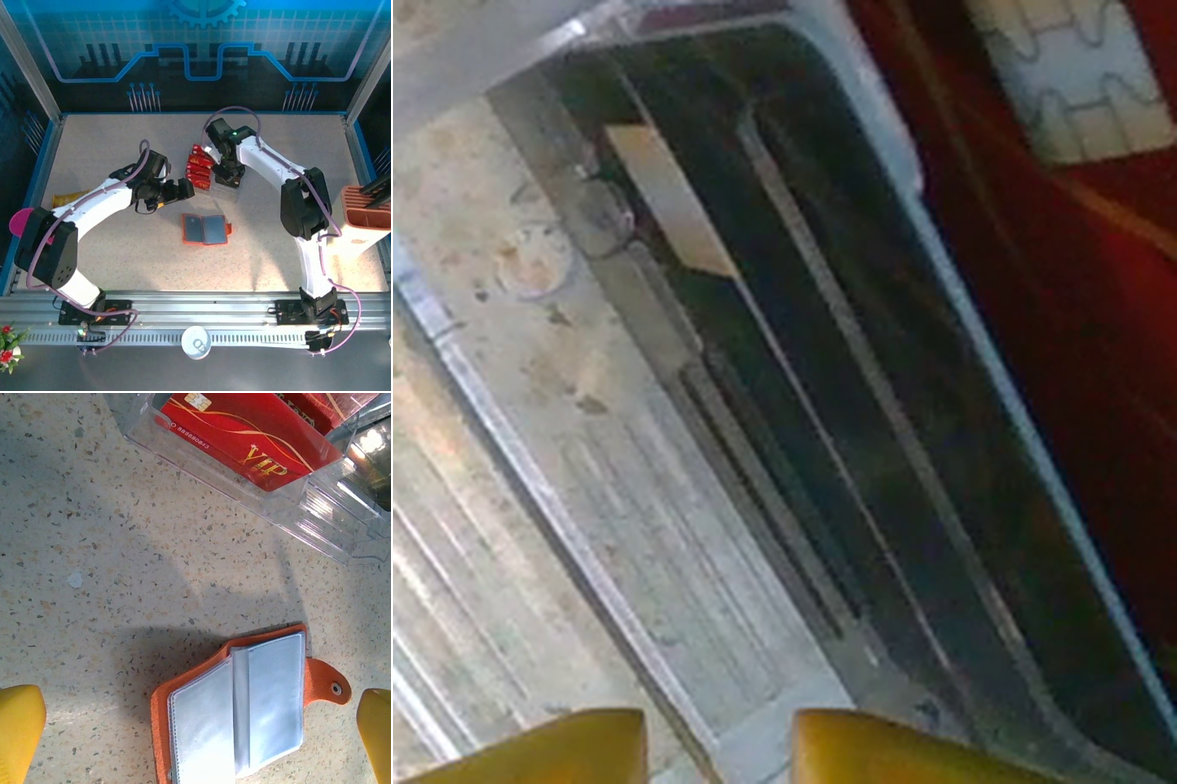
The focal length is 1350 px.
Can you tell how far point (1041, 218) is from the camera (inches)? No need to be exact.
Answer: 3 in or so.
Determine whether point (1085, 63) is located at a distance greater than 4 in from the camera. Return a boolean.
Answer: False
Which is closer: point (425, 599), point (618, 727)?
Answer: The nearer one is point (618, 727).
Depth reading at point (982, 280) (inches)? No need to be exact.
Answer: 3 in.
